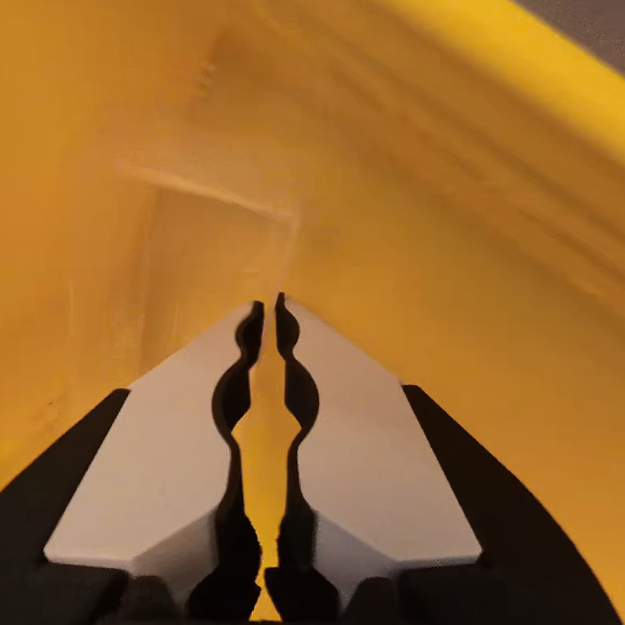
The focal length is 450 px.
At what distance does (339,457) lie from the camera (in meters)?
0.08

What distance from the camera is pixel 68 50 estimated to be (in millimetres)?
96

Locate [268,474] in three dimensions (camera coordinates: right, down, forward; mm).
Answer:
(-21, 72, 193)

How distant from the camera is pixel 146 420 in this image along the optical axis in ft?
0.28

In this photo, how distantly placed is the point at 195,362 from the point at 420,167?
0.272 ft

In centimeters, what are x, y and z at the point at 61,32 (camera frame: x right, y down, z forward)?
(-5.2, -5.6, 9.2)

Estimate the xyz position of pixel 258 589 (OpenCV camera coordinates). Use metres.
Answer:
(-0.026, 0.130, 0.200)

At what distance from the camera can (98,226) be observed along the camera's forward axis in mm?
144

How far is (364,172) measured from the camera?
0.15 m

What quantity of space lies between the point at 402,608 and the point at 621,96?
0.07m

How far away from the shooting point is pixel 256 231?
0.525 ft

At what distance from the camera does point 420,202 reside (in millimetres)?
148

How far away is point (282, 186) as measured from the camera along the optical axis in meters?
0.15

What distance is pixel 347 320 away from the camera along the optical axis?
6.44 inches
